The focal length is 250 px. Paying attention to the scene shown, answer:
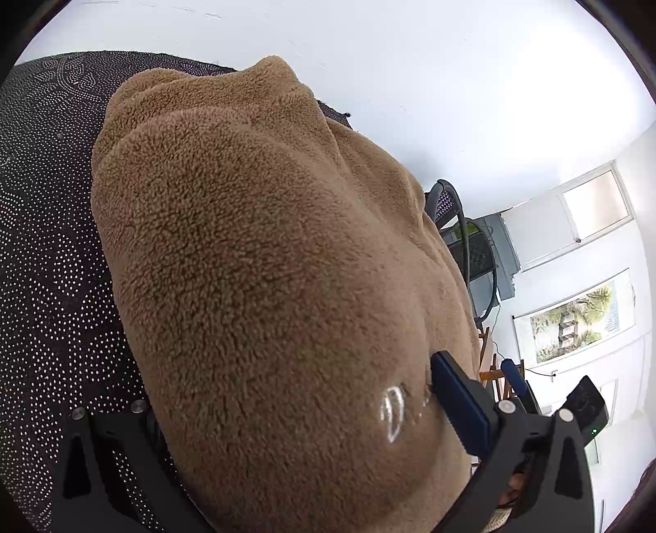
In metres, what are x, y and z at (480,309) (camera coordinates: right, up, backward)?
(1.824, -0.331, -2.524)

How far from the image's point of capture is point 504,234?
2.55 metres

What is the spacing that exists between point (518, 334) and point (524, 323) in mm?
163

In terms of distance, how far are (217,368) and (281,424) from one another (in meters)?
0.02

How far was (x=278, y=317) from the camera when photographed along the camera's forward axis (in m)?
0.06

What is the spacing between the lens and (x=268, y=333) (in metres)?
0.06

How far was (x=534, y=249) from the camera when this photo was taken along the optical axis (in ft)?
7.73

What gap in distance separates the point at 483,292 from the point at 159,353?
3102mm

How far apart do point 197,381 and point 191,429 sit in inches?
0.57

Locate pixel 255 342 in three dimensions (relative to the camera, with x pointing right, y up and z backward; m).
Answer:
(-0.016, -0.015, -0.059)

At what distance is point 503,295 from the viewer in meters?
2.56

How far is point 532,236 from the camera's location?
236.1 cm

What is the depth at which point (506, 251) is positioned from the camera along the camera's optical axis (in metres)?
2.55

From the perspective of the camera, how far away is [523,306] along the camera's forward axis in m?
2.44
